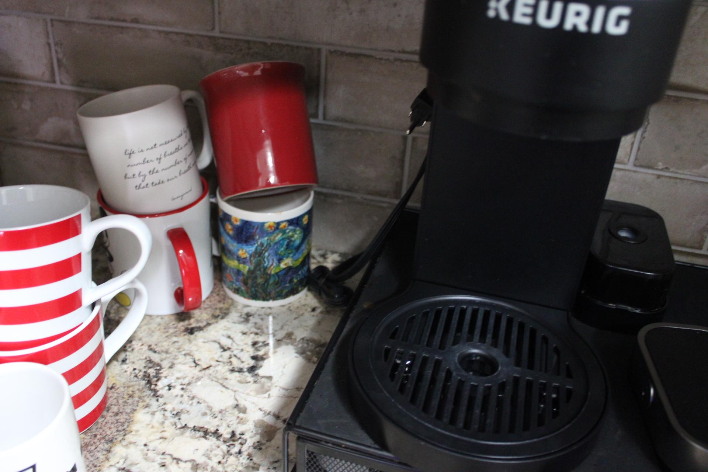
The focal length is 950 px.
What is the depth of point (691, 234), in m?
0.775
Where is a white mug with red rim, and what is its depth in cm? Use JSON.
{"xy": [170, 255], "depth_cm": 73.7}
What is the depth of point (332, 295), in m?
0.777
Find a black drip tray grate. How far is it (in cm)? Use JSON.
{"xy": [479, 369], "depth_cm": 61.9}
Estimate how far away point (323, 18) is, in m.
0.755
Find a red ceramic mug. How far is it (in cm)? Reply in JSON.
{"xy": [260, 128], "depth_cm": 71.0}
